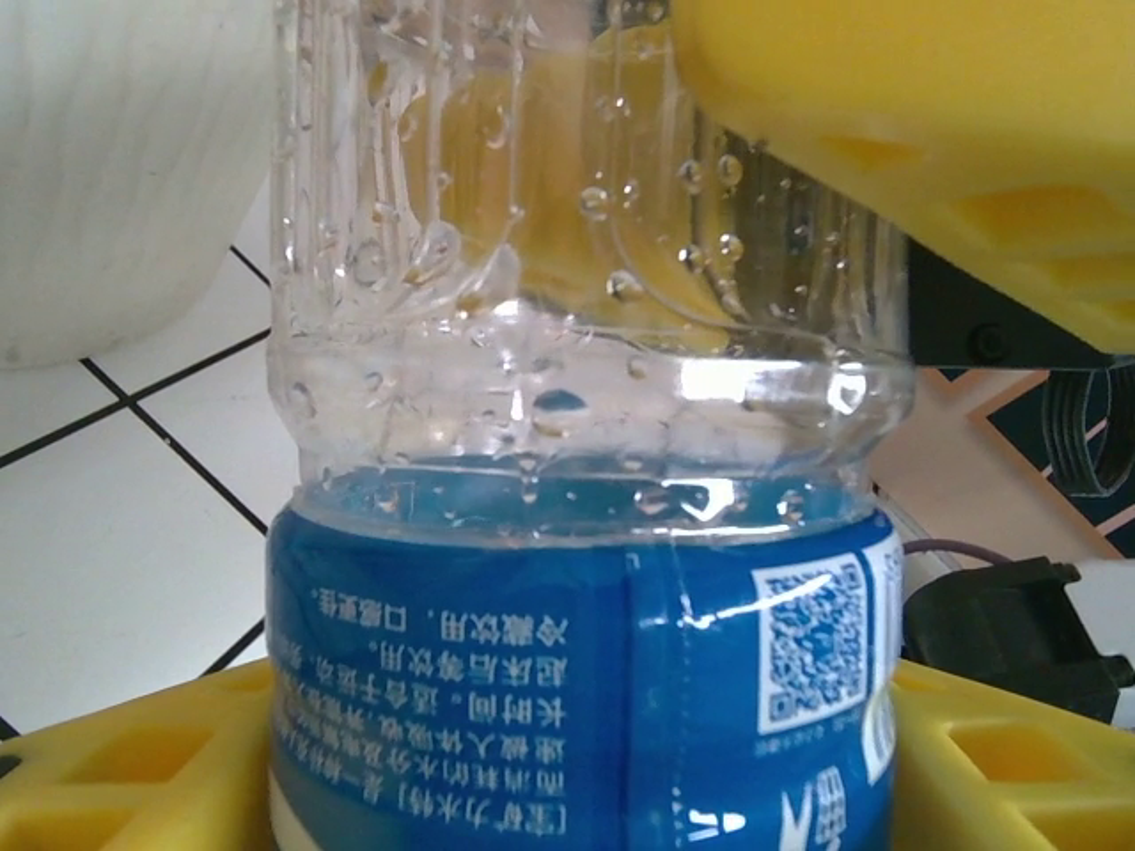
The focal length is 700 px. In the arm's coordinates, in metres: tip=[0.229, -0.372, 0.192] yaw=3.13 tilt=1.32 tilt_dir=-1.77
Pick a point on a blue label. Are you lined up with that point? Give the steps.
Blue label: pixel (657, 695)
Going straight down, the gripper lands at: (574, 684)
Gap right in the image ~ -0.020 m (measured in the arm's xy plane; from this camera angle, the point appears right of the landing spot)
Gap up in the image ~ -0.020 m
Image right, in the arm's axes = (cos(yaw), sin(yaw)) = (cos(3.13), sin(3.13)) = (-1.000, 0.012)
Image up, in the arm's axes = (-sin(yaw), cos(yaw)) = (-0.012, -1.000)
Move = gap right * image right + gap up * image up = -0.020 * (-1.000, 0.012) + (-0.020) * (-0.012, -1.000) = (0.020, 0.020) m
New position = tip + move = (0.229, -0.372) + (0.020, 0.020) = (0.249, -0.352) m
Distance to move = sqrt(0.020**2 + 0.020**2) = 0.028 m
Lined up (within 0.02 m)? 0.028 >= 0.02, so no
